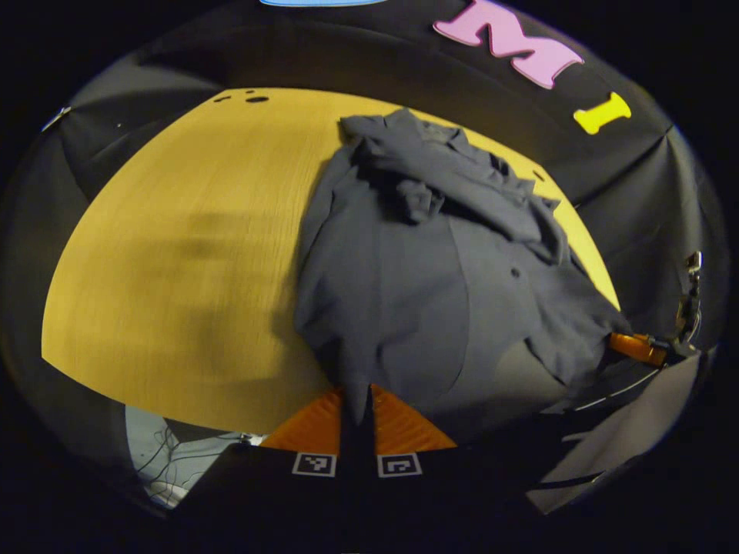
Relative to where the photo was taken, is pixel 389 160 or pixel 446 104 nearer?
pixel 389 160

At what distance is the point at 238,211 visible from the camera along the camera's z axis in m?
0.225

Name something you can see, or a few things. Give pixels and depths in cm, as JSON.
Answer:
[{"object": "grey garment", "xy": [406, 285], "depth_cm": 20.9}]

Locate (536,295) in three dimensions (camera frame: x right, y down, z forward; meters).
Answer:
(0.209, 0.025, 0.255)

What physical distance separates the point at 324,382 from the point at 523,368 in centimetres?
19.0

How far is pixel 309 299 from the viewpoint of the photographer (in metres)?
0.179

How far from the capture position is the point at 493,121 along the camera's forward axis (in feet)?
1.463

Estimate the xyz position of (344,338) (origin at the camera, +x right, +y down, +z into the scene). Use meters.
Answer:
(-0.016, 0.046, 0.156)

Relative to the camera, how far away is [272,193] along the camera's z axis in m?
0.247

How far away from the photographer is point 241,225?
0.218m

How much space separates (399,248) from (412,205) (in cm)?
5.5

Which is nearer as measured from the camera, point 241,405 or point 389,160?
point 241,405

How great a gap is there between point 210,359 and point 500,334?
0.844 ft

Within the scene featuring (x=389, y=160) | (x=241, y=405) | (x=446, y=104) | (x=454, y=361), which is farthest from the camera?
(x=446, y=104)

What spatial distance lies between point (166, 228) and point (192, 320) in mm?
124

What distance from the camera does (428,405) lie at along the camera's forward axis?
6.23 inches

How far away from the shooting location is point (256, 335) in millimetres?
172

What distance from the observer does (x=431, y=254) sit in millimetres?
236
